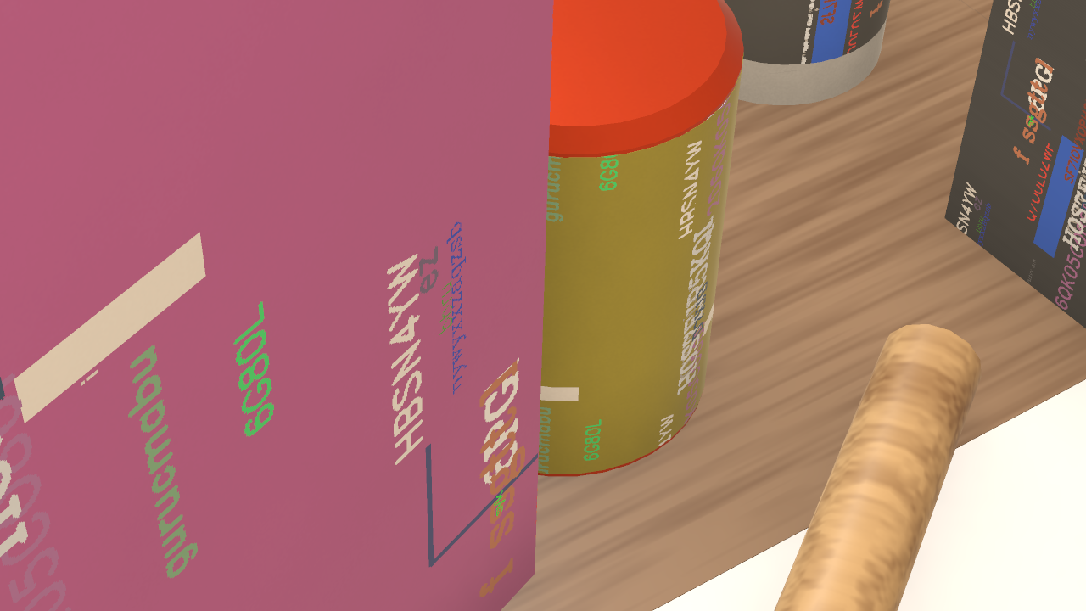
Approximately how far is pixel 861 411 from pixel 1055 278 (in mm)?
82

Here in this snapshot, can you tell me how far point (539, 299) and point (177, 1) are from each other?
150 mm

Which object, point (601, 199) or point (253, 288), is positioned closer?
point (253, 288)

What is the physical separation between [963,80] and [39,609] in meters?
0.372

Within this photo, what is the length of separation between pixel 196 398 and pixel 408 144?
55 mm

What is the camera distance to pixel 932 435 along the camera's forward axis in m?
0.473

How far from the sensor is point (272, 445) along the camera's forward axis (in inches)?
13.47

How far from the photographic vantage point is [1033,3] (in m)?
0.494

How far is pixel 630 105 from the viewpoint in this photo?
1.374 ft

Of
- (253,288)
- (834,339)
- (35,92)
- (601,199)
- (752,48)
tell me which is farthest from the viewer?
(752,48)

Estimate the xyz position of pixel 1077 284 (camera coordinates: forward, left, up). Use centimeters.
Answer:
(52.5, -13.7, 0.5)

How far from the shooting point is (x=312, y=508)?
364 mm

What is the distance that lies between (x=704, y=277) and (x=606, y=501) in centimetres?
6.2

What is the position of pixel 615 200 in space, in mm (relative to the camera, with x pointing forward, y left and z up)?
(425, -15, 22)

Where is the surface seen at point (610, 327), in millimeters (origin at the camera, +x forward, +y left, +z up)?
(452, -15, -5)

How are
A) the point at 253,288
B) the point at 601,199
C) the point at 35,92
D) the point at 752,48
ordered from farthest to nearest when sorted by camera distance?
the point at 752,48 > the point at 601,199 > the point at 253,288 > the point at 35,92

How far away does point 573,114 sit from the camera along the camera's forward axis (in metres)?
0.416

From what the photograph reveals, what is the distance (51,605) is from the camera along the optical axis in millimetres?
308

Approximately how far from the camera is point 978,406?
51.1 cm

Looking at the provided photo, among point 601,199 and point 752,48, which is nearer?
point 601,199

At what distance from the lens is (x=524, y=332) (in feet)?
1.332

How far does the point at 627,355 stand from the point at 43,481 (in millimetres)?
192

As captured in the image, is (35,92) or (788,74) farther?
(788,74)
